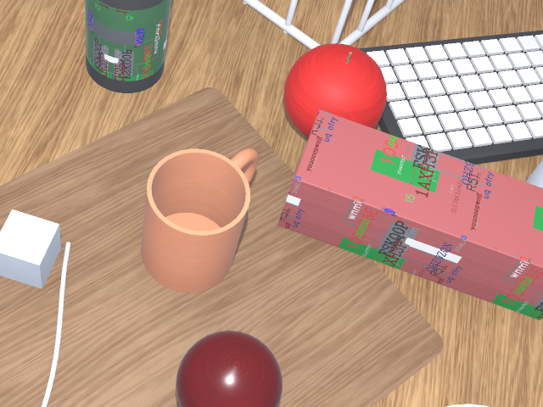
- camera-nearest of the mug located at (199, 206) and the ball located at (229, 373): The ball
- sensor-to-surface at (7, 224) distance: 542 mm
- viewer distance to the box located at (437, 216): 573 mm
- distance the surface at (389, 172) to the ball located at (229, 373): 195 mm
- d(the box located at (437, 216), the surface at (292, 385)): 153 mm
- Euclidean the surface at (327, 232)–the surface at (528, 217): 142 mm
